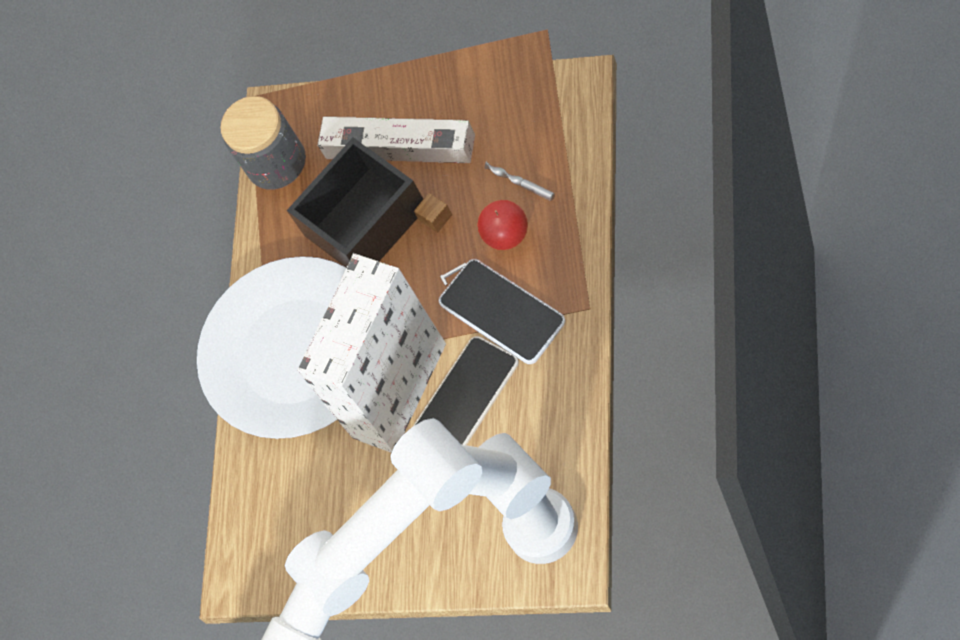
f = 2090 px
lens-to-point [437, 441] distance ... 2.2 metres
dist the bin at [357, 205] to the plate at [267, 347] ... 0.2 metres
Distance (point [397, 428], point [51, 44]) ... 1.5 metres
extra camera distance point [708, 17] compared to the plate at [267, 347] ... 0.8 metres
